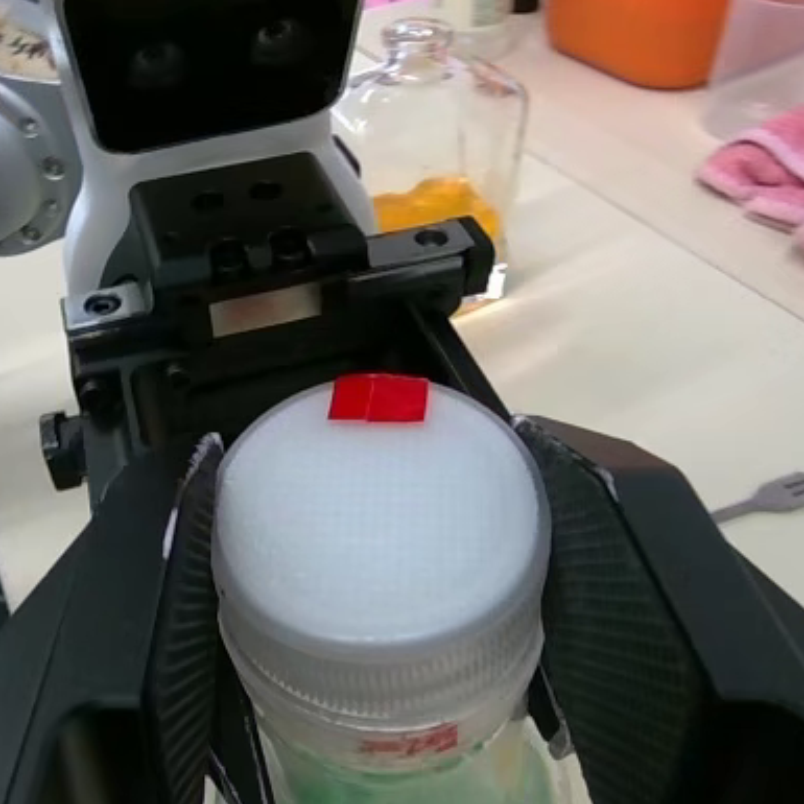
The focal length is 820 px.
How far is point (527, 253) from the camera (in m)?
0.46
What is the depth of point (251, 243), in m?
0.13
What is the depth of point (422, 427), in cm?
9.3
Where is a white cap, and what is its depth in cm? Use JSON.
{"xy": [381, 554], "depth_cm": 8.1}
